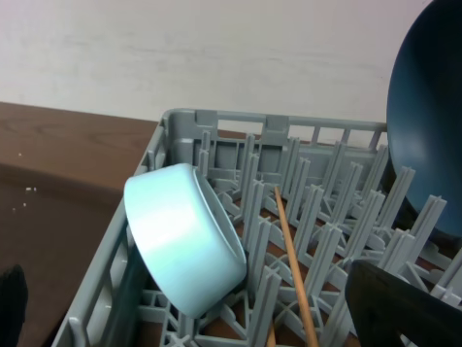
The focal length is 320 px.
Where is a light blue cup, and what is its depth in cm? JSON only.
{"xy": [187, 243], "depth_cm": 19.6}
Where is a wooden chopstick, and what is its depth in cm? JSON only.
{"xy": [307, 317], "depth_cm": 25.1}
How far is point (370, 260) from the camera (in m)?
0.312
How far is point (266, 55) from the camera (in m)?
0.537
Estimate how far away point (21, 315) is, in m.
0.083
